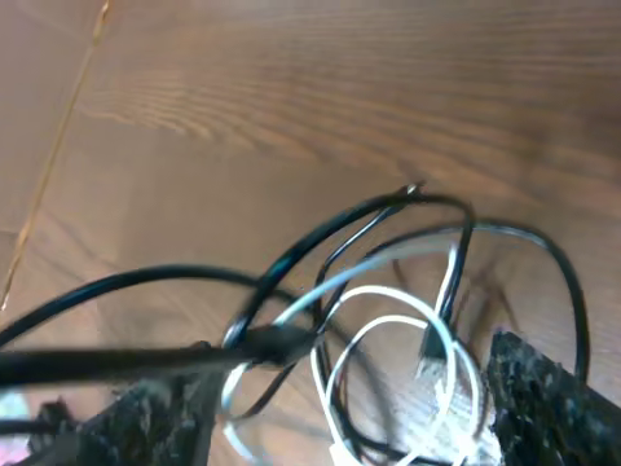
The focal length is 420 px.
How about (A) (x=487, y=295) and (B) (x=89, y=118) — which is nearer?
(A) (x=487, y=295)

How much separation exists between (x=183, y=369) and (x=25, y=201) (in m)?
0.898

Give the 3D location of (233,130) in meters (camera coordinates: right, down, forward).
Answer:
(-0.078, -0.106, 0.440)

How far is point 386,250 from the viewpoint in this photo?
0.285 meters

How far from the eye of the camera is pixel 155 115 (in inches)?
22.39

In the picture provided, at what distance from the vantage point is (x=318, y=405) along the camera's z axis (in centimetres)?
29.7

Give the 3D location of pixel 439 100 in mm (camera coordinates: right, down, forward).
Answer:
(88, -91, 280)

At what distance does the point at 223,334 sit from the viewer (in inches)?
15.10

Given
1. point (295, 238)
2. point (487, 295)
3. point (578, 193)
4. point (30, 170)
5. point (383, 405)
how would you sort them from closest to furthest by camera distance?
point (578, 193)
point (487, 295)
point (383, 405)
point (295, 238)
point (30, 170)

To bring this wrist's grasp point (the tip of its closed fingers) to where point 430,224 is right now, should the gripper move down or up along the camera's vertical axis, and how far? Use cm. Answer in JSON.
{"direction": "up", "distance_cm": 4.0}

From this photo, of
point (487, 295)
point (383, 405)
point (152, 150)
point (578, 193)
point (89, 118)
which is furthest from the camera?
point (89, 118)

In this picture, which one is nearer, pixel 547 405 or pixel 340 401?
pixel 547 405

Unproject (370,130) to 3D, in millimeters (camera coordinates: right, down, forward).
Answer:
(46, -78, 315)

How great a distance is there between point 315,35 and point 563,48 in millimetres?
220

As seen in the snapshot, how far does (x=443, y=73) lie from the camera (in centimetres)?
28.3

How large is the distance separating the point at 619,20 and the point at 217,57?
15.71 inches

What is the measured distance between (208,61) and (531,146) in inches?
15.63

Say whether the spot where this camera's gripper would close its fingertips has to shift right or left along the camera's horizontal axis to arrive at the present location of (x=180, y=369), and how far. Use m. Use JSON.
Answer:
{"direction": "left", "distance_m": 0.031}

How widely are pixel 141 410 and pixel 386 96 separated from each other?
0.290 m

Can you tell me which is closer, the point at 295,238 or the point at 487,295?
the point at 487,295

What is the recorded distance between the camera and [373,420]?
0.869ft

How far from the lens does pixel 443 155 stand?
0.270 m

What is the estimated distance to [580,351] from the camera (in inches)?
7.74

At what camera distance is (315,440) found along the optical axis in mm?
292

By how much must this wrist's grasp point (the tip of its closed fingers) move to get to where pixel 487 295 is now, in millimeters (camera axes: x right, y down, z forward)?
(94, 2, 138)

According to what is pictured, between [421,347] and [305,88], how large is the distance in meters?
0.244

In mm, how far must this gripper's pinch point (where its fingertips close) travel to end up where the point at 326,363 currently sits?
212
